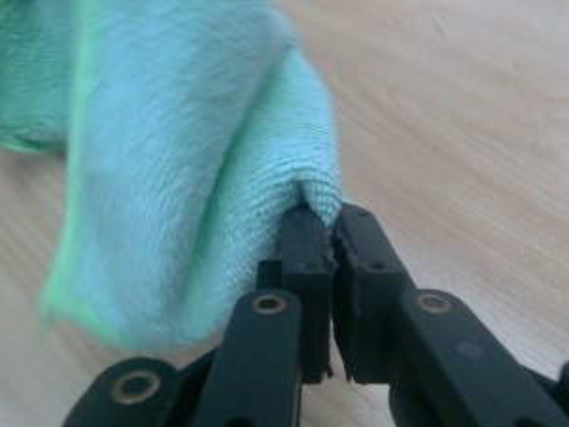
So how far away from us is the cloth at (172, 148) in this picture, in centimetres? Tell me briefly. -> The cloth at (172, 148) is at a depth of 9.2 cm.
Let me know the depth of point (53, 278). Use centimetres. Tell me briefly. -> The z-distance from the camera to point (53, 278) is 17.5 cm.
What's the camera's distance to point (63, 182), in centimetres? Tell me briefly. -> Relative to the camera, point (63, 182) sits at a depth of 20.2 cm.
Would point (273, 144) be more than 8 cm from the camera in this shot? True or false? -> True
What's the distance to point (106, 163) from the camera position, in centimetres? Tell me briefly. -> Along the camera's viewing axis, point (106, 163) is 9.4 cm out.
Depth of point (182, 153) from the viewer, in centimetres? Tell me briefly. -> Point (182, 153) sits 9.3 cm from the camera.
